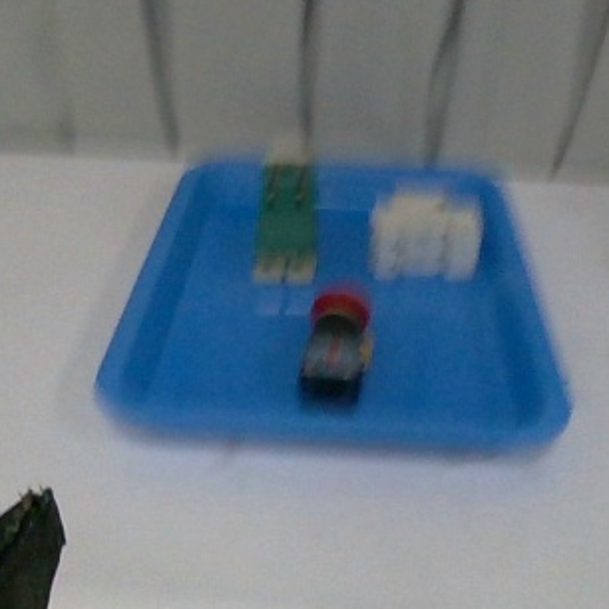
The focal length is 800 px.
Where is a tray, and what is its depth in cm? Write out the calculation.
Pixel: (182, 365)
Edge pixels: (132, 295), (543, 315)
Size in the image = sqrt((543 - 132)^2 + (315 - 295)^2) = 411 px
Actual size: about 25.7 cm
Distance from the camera = focal length * actual size / size in the image = 800 * 25.7 / 411 = 50.0 cm
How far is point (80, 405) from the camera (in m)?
0.468
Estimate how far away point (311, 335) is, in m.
0.477
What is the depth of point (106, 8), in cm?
61.6
